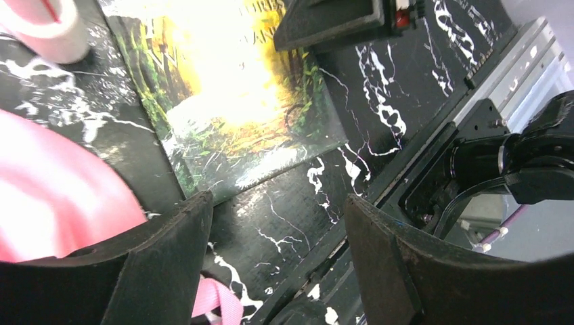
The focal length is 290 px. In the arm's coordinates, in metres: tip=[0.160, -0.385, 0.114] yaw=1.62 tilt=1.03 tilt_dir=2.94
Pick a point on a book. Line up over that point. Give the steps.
Book: pixel (235, 99)
Where the gripper would land: (232, 198)
Offset right in the image: about -0.002 m
Offset up in the image: about 0.077 m
Image right, in the arm's axes = (cos(yaw), sin(yaw)) = (cos(1.62), sin(1.62)) = (-0.049, 0.999)
Image up, in the arm's axes = (-sin(yaw), cos(yaw)) = (-0.999, -0.049)
Move = offset right * image right + offset up * image up = -0.002 * (-0.049, 0.999) + 0.077 * (-0.999, -0.049) = (-0.077, -0.006) m
Target = tip + move = (0.160, -0.385) + (-0.077, -0.006) = (0.083, -0.391) m
Distance to move = sqrt((-0.077)^2 + (-0.006)^2) = 0.077 m
Lined up before moving (within 0.02 m)? 0.077 >= 0.02, so no
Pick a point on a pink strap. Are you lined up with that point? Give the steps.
Pink strap: pixel (214, 297)
Where the gripper would land: (232, 198)
Offset right in the image: about -0.015 m
Offset up in the image: about -0.073 m
Image right, in the arm's axes = (cos(yaw), sin(yaw)) = (cos(1.62), sin(1.62)) = (-0.049, 0.999)
Image up, in the arm's axes = (-sin(yaw), cos(yaw)) = (-0.999, -0.049)
Move = offset right * image right + offset up * image up = -0.015 * (-0.049, 0.999) + (-0.073) * (-0.999, -0.049) = (0.074, -0.011) m
Target = tip + move = (0.160, -0.385) + (0.074, -0.011) = (0.234, -0.396) m
Distance to move = sqrt(0.074^2 + (-0.011)^2) = 0.075 m
Lined up (within 0.02 m)? 0.075 >= 0.02, so no
